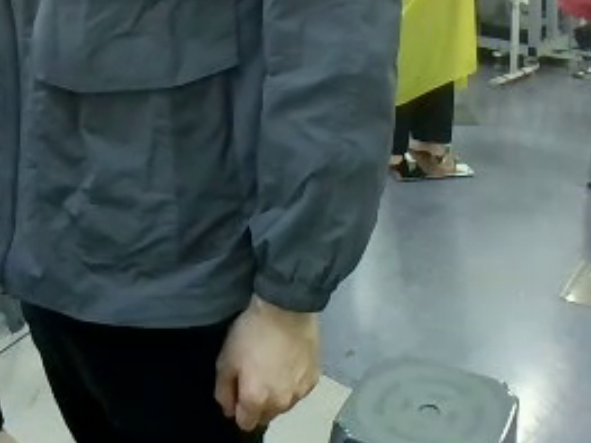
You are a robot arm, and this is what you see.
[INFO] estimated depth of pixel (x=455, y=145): 11.3 feet
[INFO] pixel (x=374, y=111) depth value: 1.7 feet
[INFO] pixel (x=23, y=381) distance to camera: 6.4 feet
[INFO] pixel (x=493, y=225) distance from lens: 8.9 feet
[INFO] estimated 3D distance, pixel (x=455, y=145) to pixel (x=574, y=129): 2.2 feet
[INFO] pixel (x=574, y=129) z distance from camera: 11.9 feet
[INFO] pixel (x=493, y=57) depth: 15.3 feet
